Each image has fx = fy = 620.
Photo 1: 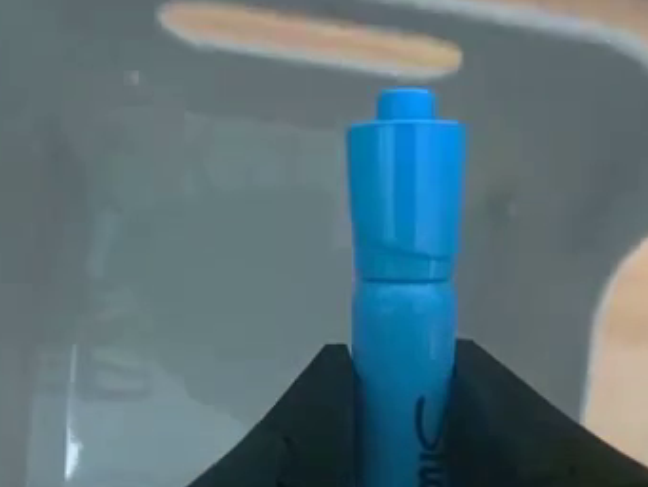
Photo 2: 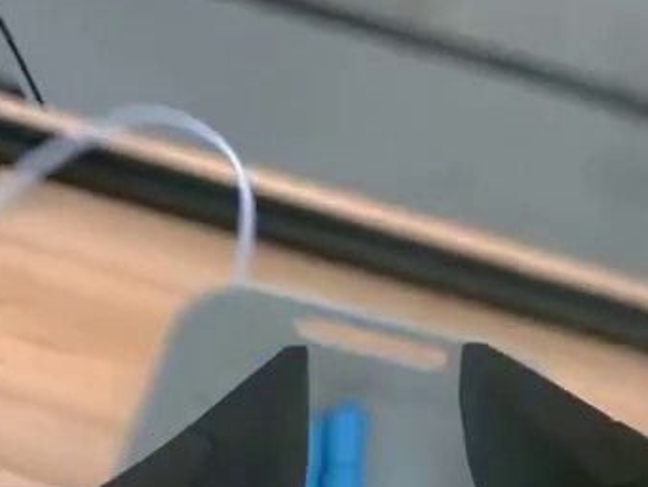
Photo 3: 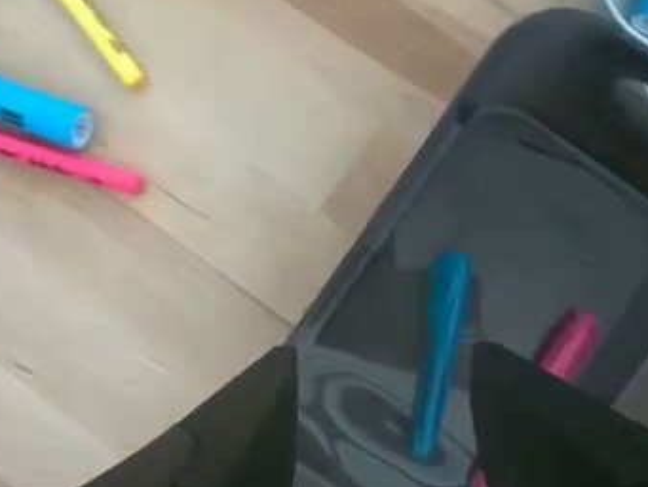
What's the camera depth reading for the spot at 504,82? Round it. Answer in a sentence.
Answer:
From where the picture was taken, the spot at 504,82 is about 0.23 m away.
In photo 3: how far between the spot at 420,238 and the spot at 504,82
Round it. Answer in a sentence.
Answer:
The spot at 420,238 and the spot at 504,82 sit about 0.07 m from each other.
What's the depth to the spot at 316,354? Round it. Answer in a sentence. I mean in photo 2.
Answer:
The spot at 316,354 lies at roughly 0.24 m from the camera.
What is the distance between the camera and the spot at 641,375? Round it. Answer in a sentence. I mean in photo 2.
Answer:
The camera is separated from the spot at 641,375 by 0.30 m.
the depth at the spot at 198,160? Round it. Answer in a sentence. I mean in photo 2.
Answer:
The camera's distance to the spot at 198,160 comes out to 0.30 m.
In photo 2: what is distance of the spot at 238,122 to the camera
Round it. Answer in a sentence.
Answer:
The spot at 238,122 lies at roughly 1.40 m from the camera.
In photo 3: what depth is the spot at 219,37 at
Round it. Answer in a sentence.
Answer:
The spot at 219,37 sits 0.27 m from the camera.
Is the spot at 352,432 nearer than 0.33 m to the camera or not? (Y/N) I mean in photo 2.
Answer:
Y
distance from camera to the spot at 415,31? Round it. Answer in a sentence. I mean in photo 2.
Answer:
In camera coordinates, the spot at 415,31 has a depth of 1.59 m.
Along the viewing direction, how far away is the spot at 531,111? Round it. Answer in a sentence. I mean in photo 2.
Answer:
In camera coordinates, the spot at 531,111 has a depth of 1.51 m.
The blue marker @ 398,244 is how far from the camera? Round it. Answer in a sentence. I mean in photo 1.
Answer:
Seen from the camera, the blue marker @ 398,244 lies at a depth of 0.09 m.
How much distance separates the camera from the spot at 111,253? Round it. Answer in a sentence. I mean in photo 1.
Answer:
From the lens, the spot at 111,253 is about 0.17 m away.
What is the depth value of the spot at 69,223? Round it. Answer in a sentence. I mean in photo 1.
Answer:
The z-distance from the camera to the spot at 69,223 is 0.17 m.
